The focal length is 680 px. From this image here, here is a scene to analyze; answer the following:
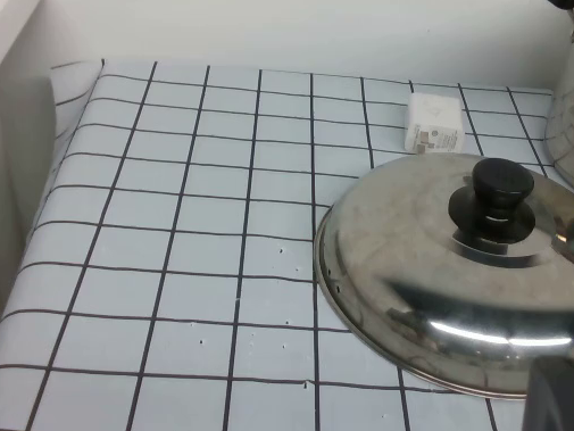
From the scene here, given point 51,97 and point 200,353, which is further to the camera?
point 51,97

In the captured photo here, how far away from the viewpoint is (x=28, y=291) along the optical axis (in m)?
0.409

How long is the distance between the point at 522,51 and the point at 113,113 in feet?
1.289

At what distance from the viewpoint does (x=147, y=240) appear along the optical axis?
45.2 centimetres

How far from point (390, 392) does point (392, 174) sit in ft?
0.577

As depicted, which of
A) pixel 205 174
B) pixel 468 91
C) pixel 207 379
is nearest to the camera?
pixel 207 379

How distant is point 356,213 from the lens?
0.447m

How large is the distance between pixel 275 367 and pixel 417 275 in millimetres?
96

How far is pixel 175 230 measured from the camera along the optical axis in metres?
0.462

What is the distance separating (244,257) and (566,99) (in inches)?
11.47

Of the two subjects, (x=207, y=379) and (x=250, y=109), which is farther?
(x=250, y=109)

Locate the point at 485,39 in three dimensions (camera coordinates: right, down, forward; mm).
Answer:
(192, -170, 664)

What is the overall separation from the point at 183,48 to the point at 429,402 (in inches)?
17.09

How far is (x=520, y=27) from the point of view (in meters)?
0.658

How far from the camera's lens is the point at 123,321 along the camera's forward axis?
394mm

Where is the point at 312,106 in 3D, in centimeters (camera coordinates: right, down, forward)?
(2.2, -9.8, 61.7)

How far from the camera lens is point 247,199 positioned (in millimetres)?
497

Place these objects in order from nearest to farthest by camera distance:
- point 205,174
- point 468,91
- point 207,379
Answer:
point 207,379, point 205,174, point 468,91

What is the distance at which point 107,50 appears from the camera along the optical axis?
26.27 inches

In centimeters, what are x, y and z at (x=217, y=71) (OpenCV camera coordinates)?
(-6.5, -13.7, 65.6)

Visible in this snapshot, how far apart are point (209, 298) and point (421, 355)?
0.129m

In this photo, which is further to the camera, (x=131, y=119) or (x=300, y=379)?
(x=131, y=119)

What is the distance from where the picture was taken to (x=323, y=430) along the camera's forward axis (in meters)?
0.345
